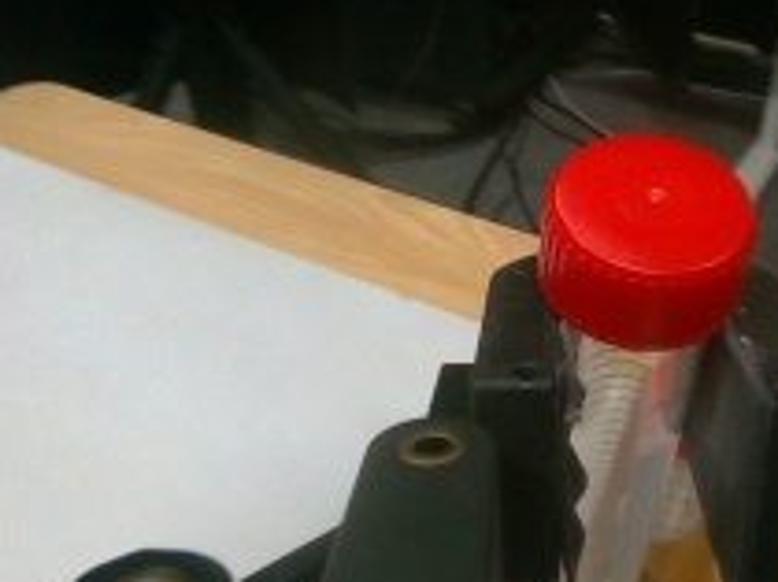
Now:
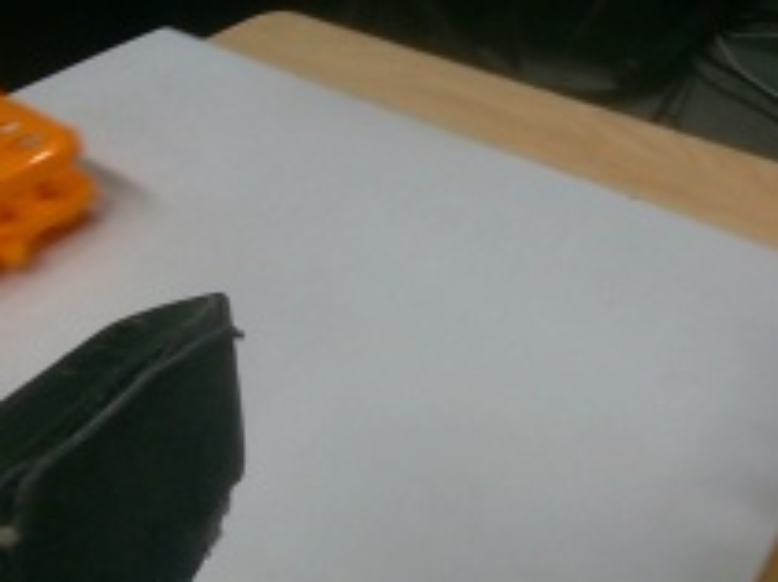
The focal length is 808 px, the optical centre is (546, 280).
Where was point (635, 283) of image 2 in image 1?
[399, 396]
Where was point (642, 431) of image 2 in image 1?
hidden
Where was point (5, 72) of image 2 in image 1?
out of view
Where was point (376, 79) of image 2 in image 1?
[144, 162]
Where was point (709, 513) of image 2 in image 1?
out of view
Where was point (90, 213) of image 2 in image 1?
out of view
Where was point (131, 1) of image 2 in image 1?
out of view
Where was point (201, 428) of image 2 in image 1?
on the gripper
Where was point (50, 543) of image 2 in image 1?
on the gripper
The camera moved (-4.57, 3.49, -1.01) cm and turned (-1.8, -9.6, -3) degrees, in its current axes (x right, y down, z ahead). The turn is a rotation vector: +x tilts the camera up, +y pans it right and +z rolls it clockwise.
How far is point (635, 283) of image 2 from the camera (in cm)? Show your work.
In image 1: (399, 396)
Lens distortion: small
With the camera's turn undone = (399, 396) rotated by (1.8, 9.6, 3) degrees = (531, 364)
Shift in x = 531 − 635 = -104 px
Pixels from centre = 531 − 546 = -15 px
Depth = (focal length × move right − pixels from centre × move ahead) / shift = (808 × (-4.57) − (-15) × (-1.01)) / (-104) = (-3692.56 − 15.15) / (-104) = -3707.71 / (-104) = 35.7 cm
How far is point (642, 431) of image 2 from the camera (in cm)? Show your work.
In image 1: hidden, so can't triangulate
Estimated depth ≈ 29.7 cm
